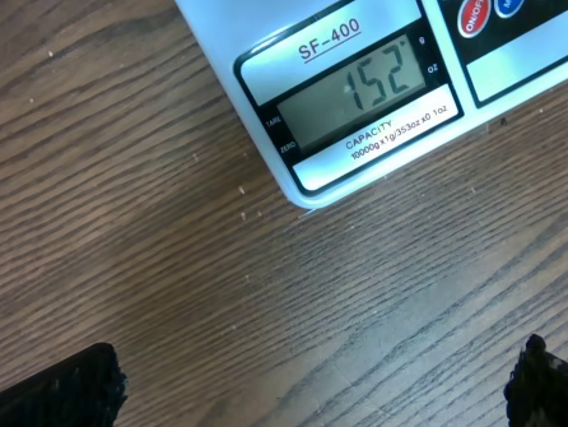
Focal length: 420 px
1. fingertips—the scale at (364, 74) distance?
Roughly 101 millimetres.
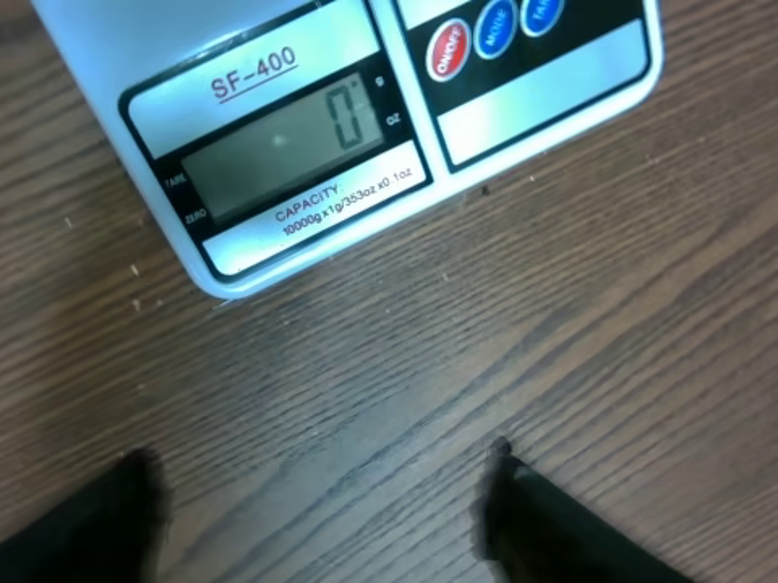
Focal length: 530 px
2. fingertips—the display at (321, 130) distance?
Roughly 89 millimetres.
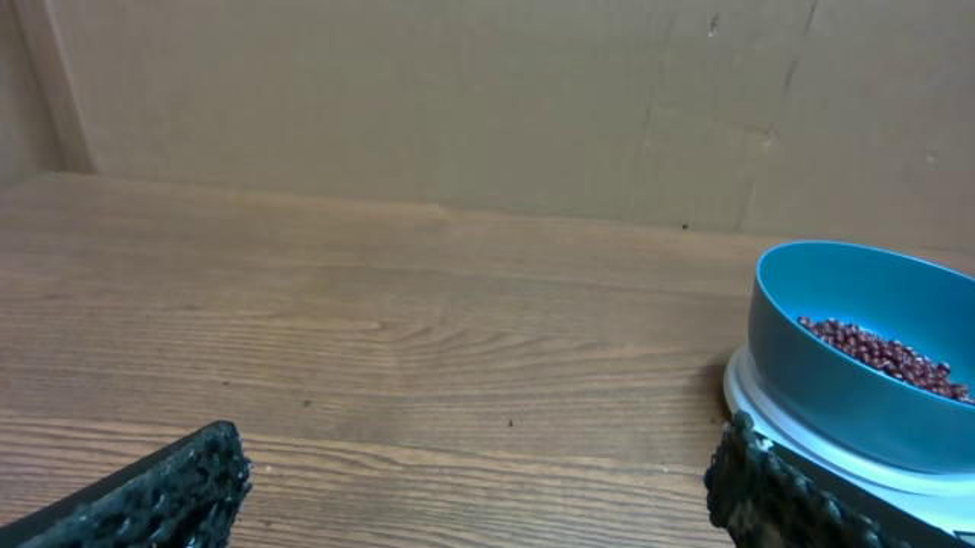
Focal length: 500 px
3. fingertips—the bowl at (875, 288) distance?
Roughly 379 millimetres.
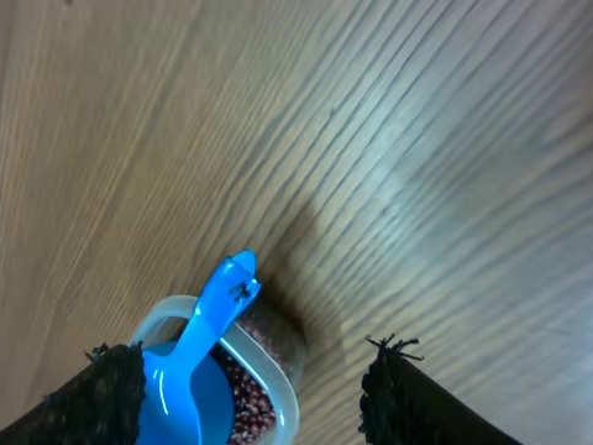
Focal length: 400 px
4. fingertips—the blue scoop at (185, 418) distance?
Roughly 164 millimetres.
